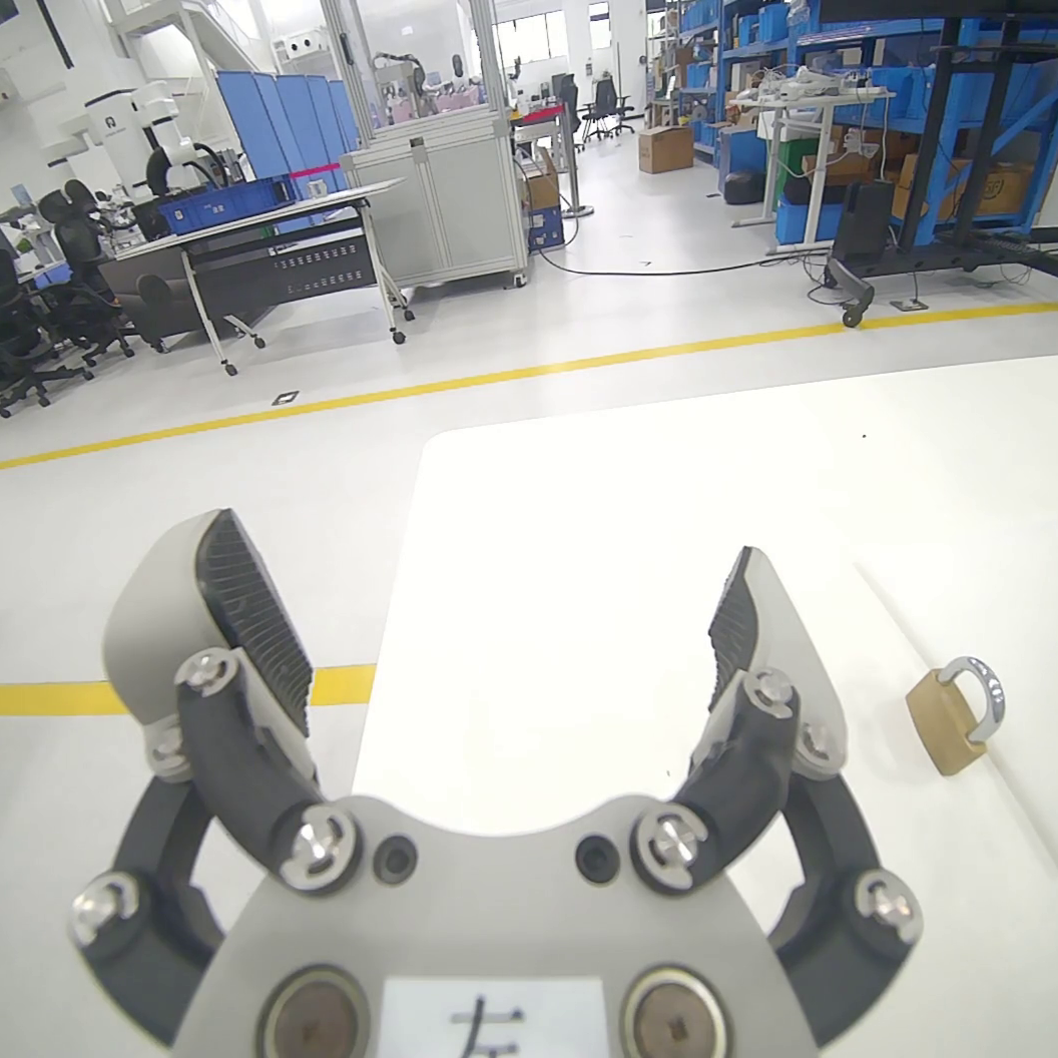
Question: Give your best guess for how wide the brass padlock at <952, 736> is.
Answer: 5 cm

